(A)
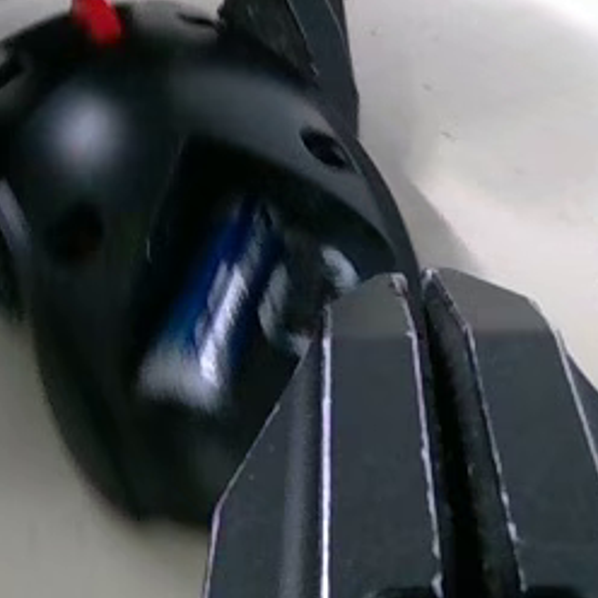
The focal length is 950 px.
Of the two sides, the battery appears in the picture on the left.
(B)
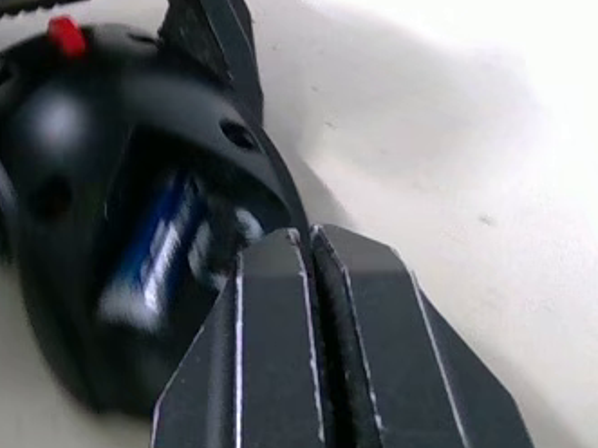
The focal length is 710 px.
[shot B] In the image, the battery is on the left.
